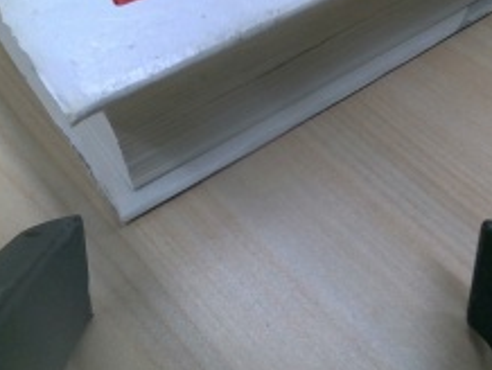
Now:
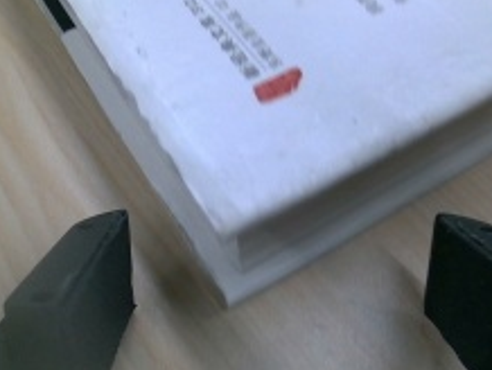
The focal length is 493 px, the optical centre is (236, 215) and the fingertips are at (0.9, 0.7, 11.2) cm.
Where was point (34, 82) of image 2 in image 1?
out of view
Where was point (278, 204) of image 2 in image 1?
[124, 88]
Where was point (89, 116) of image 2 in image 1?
out of view
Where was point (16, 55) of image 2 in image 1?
out of view
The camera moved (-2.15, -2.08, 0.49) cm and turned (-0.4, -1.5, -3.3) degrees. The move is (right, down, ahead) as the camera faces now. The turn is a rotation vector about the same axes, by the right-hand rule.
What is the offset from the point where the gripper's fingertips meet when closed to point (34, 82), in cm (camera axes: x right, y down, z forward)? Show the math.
In image 1: out of view, so can't triangulate
Depth by eye ≈ 14.2 cm
Right of the camera = (x − centre x) × depth ÷ focal length = (34 − 236) × 14.2 ÷ 493 = -5.8 cm
Down from the camera = (y − centre y) × depth ÷ focal length = (82 − 215) × 14.2 ÷ 493 = -3.8 cm
Offset = (right, down, depth) − fingertips = (-5.8, -3.8, 14.2) − (0.9, 0.7, 11.2) = (-6.7, -4.5, 3.0) cm
Would closing now pinch that exact spot? no
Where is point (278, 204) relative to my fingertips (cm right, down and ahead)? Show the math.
In image 1: (124, 88)
Lens distortion: small
Corrected for the turn = (124, 88) rotated by (0.4, 1.5, 3.3) degrees = (145, 79)
Shift in x = 145 − 278 = -133 px
Pixels from centre = 145 − 236 = -91 px
Depth = (focal length × move right − pixels from centre × move ahead) ÷ shift = (493 × (-2.15) − (-91) × 0.49) ÷ (-133) = (-1059.95 − (-44.59)) ÷ (-133) = -1015.36 ÷ (-133) = 7.6 cm
Right of the camera = (x − centre x) × depth ÷ focal length = (278 − 236) × 7.6 ÷ 493 = 0.6 cm
Down from the camera = (y − centre y) × depth ÷ focal length = (204 − 215) × 7.6 ÷ 493 = -0.2 cm
Offset = (right, down, depth) − fingertips = (0.6, -0.2, 7.6) − (0.9, 0.7, 11.2) = (-0.3, -0.9, -3.6) cm
Would closing now pinch that exact spot? no
